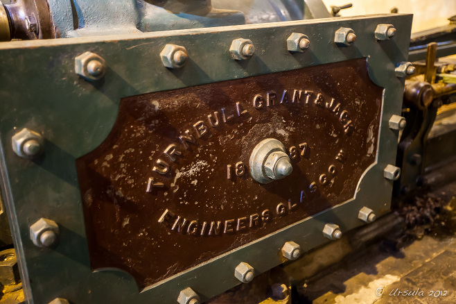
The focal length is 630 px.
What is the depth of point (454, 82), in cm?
158.6
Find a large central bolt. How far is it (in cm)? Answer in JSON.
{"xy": [269, 162], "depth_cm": 99.1}
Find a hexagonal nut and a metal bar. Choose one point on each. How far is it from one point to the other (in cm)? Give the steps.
Hexagonal nut: at (90, 66), depth ~ 80.8 cm
Metal bar: at (430, 62), depth ~ 162.9 cm
Difference across the image ~ 71.2 cm
Depth difference = 162.9 - 80.8 = 82.1 cm
Total distance = sqrt(difference across the image**2 + depth difference**2) = sqrt(71.2**2 + 82.1**2) = 108.7 cm
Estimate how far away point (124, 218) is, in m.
0.900
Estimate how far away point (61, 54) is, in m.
0.801
